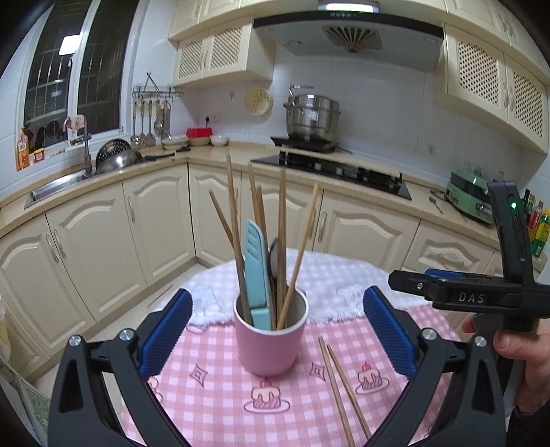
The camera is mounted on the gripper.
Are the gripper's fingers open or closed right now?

The gripper is open, with its fingers spread wide apart.

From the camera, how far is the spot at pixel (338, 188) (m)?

It's about 0.778 m away.

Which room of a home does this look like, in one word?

Kitchen

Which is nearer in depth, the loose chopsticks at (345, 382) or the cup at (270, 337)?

The cup is nearer the lens.

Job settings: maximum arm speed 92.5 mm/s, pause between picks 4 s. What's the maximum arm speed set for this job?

The maximum arm speed is set to 92.5 mm/s.

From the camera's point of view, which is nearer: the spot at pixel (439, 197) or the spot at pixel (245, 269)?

The spot at pixel (245, 269) is the nearer one.

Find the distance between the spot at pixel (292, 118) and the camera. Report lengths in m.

It's about 0.960 m away.

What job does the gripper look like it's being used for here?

Putting chopsticks into a holder

